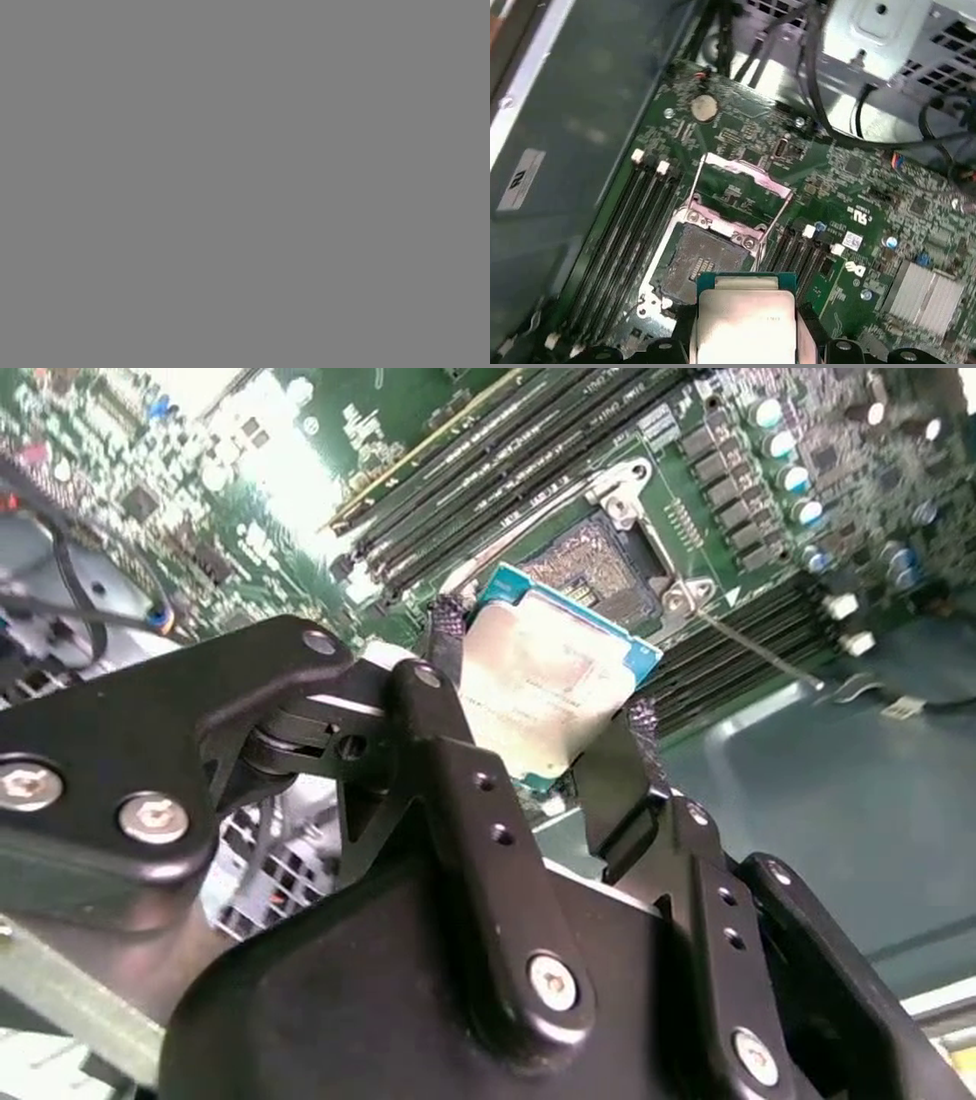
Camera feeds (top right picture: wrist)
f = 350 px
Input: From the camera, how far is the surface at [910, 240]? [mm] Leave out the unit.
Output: 265
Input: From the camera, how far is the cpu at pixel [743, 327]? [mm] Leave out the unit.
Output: 150
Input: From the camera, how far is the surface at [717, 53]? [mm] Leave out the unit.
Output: 281
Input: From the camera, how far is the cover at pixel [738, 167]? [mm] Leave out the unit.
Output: 264
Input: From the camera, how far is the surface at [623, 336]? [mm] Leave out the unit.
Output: 259
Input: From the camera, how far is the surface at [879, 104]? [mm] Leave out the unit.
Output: 283
